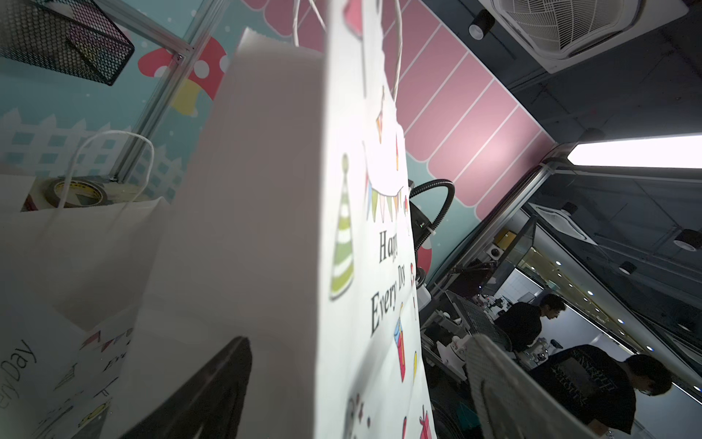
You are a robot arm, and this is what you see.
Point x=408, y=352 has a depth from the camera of 0.190 m.
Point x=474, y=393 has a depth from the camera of 0.086 m.
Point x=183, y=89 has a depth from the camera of 0.732 m.
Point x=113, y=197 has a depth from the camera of 0.657 m.
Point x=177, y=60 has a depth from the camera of 0.693 m.
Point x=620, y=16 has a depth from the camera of 1.343 m.
